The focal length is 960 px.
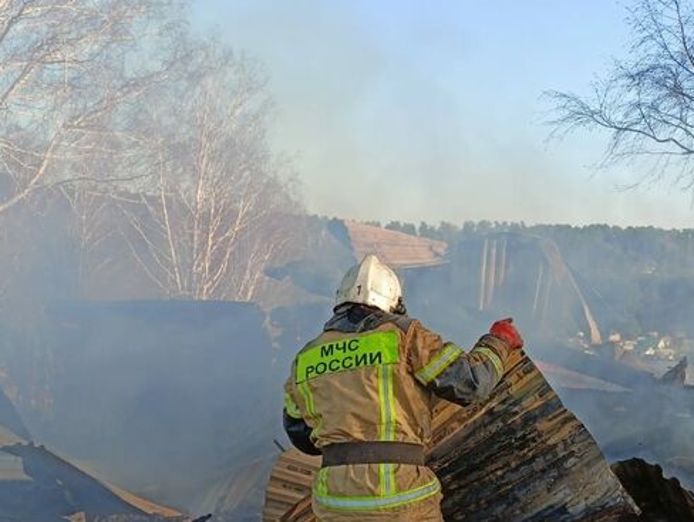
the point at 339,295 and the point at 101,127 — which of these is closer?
the point at 339,295

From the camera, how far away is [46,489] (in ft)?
27.9

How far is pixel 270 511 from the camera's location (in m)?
4.68

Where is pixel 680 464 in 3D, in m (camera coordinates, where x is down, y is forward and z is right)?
(1.87, 8.57, 3.07)

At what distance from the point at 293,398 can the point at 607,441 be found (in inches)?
232

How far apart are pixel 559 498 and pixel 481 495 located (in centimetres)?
39

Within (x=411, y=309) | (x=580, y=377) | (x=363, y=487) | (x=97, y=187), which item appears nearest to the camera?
(x=363, y=487)

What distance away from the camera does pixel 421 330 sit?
4.22 m

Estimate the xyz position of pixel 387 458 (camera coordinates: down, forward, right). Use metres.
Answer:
(0.84, 4.01, 0.17)

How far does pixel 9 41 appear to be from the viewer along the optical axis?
16459 millimetres

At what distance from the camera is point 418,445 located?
4110mm

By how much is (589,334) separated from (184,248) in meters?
11.1

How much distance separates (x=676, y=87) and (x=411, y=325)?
24.7ft

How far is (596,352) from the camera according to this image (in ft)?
53.9

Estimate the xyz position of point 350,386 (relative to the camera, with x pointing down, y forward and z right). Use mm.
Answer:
(538, 4107, 17)

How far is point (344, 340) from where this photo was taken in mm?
4221

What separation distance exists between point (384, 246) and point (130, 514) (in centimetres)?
1304

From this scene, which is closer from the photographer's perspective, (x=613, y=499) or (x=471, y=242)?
(x=613, y=499)

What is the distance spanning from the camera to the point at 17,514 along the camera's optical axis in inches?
325

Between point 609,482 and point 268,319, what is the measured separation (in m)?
10.5

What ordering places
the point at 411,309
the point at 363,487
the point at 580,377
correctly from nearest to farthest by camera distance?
the point at 363,487 < the point at 580,377 < the point at 411,309

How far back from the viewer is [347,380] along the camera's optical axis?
412 centimetres

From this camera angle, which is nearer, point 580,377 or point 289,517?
point 289,517
